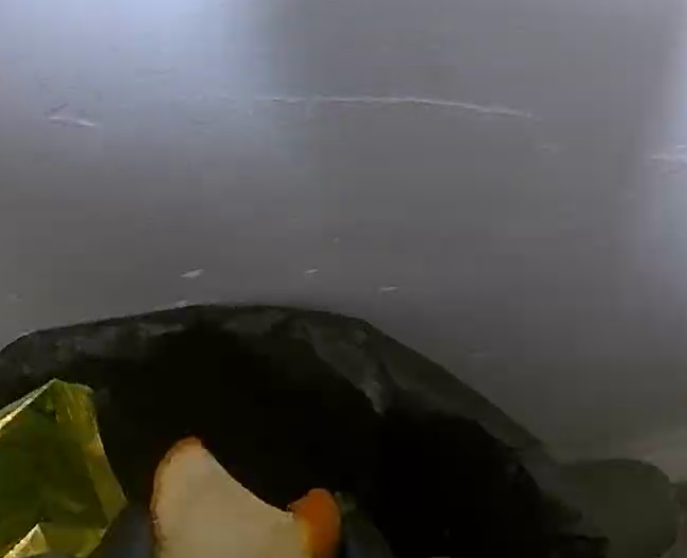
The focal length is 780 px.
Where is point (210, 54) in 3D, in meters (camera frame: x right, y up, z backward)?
(-0.024, 0.042, -0.140)

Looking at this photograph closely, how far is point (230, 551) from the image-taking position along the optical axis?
0.12 meters

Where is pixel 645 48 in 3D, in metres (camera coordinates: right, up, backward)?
(0.059, 0.045, -0.142)

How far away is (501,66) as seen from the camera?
0.15 meters

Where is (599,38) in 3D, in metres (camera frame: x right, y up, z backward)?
(0.049, 0.046, -0.140)

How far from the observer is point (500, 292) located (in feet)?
0.76

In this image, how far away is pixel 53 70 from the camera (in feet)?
0.46

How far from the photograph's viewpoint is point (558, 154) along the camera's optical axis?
0.566 ft

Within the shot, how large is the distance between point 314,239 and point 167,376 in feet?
0.24

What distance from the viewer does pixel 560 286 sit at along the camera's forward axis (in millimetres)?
230

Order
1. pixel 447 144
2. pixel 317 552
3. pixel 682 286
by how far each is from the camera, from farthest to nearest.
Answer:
pixel 682 286, pixel 447 144, pixel 317 552

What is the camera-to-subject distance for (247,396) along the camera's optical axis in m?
0.24

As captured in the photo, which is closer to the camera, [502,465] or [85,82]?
[85,82]

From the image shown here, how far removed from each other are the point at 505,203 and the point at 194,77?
3.27 inches

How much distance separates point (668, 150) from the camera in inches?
6.75

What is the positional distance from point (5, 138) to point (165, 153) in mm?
35

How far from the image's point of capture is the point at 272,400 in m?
0.24

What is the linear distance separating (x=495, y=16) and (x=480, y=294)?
0.11 meters

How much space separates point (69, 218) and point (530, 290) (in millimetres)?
132

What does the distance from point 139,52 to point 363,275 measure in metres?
0.10

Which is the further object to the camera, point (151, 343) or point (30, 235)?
point (151, 343)

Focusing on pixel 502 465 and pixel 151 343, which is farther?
pixel 151 343

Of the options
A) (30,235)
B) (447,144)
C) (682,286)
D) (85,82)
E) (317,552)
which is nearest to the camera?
(317,552)
